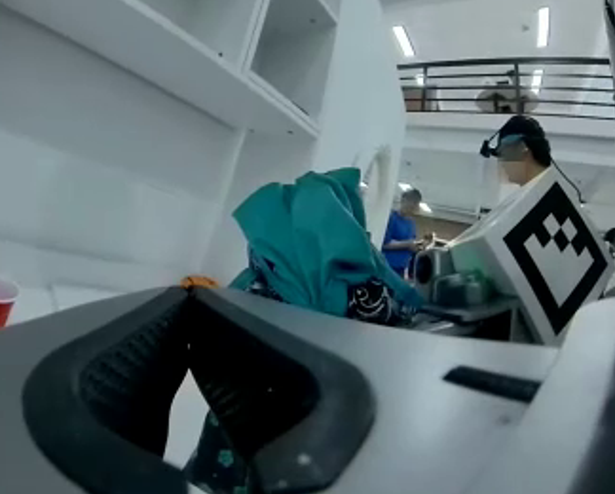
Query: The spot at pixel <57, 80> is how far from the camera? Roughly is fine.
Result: 33 centimeters.
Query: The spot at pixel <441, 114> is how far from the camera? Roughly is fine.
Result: 393 centimeters.
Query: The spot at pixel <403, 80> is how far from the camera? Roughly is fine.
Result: 415 centimeters.
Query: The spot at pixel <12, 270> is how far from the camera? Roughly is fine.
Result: 38 centimeters.
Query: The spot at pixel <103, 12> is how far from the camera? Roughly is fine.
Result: 24 centimeters.
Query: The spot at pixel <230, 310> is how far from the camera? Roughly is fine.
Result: 10 centimeters.
